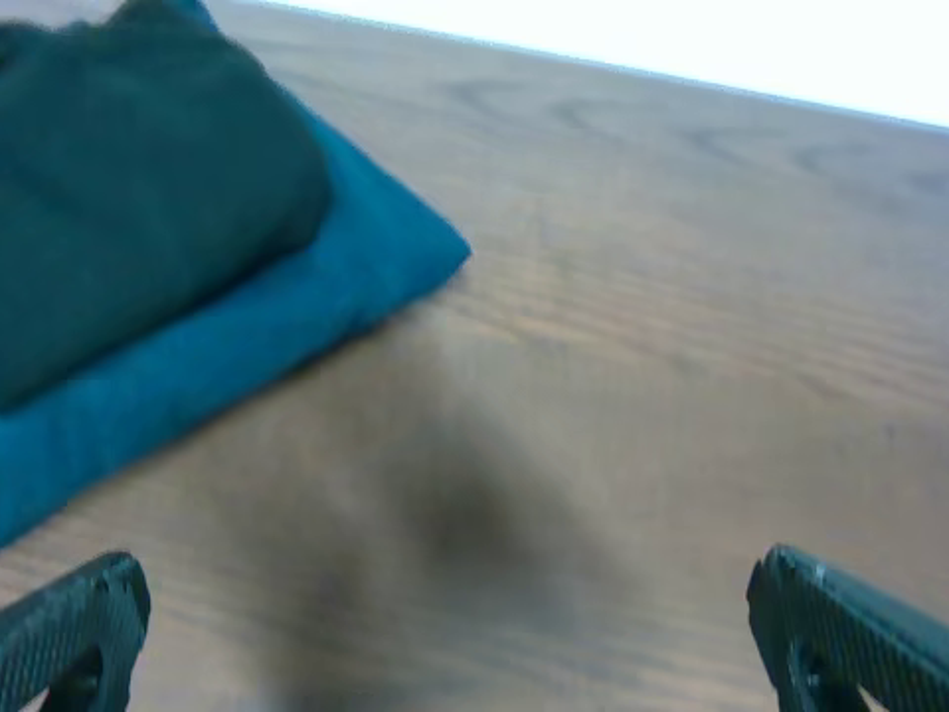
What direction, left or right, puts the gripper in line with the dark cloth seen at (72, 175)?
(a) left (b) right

a

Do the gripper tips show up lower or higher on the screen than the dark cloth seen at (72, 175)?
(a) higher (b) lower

b

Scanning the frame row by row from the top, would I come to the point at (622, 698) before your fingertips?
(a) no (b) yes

a

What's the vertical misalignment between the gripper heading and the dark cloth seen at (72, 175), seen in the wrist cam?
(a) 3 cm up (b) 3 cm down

a

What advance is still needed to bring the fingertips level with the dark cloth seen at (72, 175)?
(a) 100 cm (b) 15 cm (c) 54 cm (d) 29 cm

b

